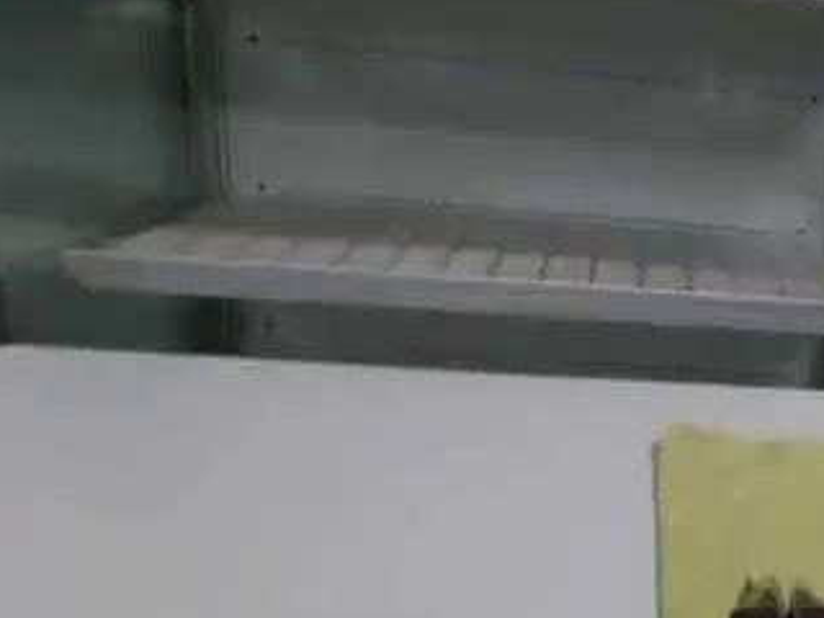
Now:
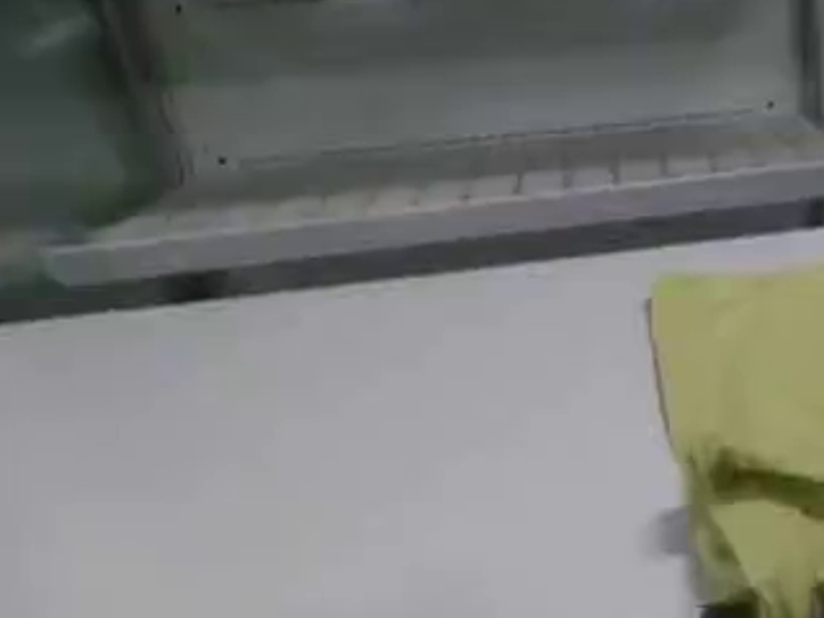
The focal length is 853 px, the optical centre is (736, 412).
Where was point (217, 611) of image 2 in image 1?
out of view
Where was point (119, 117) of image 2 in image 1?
[173, 128]
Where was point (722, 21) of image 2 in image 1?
[770, 145]
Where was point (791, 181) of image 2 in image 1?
[812, 314]
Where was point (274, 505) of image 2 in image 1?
[251, 617]
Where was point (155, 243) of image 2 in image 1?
[179, 260]
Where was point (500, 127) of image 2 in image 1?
[539, 203]
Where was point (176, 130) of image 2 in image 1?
[225, 148]
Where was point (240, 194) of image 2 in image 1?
[273, 223]
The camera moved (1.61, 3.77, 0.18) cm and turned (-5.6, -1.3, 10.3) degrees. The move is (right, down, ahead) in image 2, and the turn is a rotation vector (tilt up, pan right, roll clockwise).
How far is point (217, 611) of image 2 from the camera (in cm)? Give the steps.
Same point in image 1: out of view, so can't triangulate
Depth ≈ 25.6 cm
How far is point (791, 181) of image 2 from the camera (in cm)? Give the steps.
Same point in image 1: (812, 314)
Lens distortion: small
Corrected for the turn = (812, 314) rotated by (5.6, 1.3, -10.3) degrees = (806, 214)
Parallax in y = 214 - 181 = 33 px
Pixels from centre = 214 - 412 = -198 px
Depth = (focal length × move down - pixels from centre × move ahead) / parallax = (853 × 3.77 - (-198) × 0.18) / 33 = (3215.81 - (-35.64)) / 33 = 3251.45 / 33 = 98.5 cm
